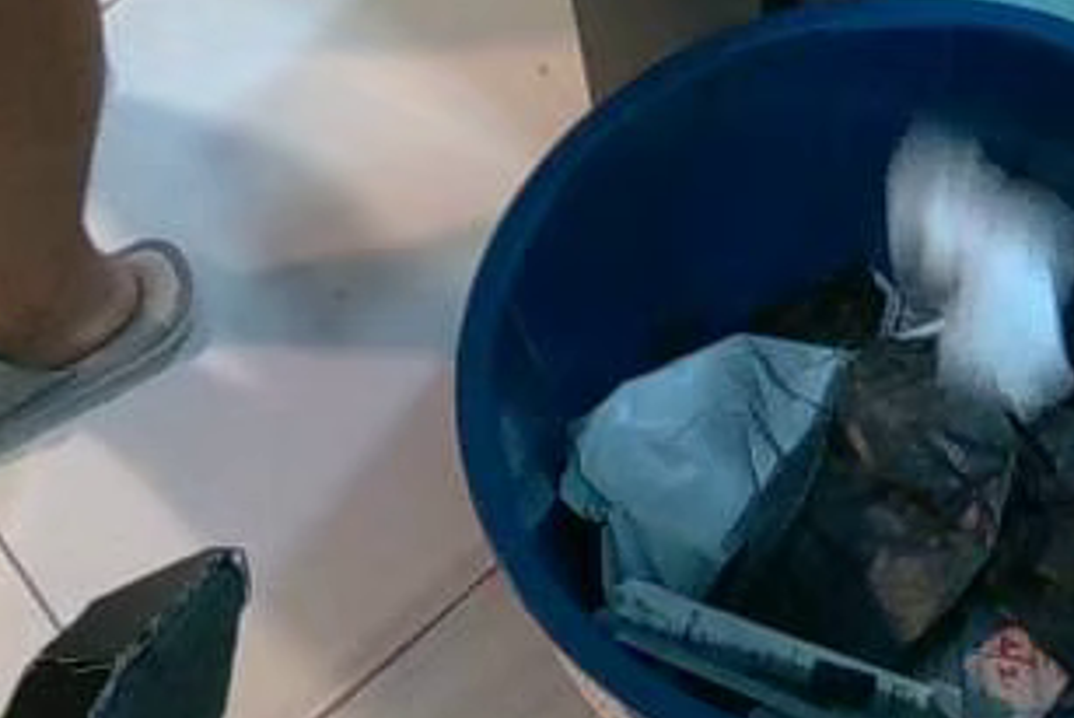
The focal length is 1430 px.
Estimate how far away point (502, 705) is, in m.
0.702
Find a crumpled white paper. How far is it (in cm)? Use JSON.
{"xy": [988, 260], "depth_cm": 57.5}
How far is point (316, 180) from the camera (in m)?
0.870
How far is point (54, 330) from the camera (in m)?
0.783
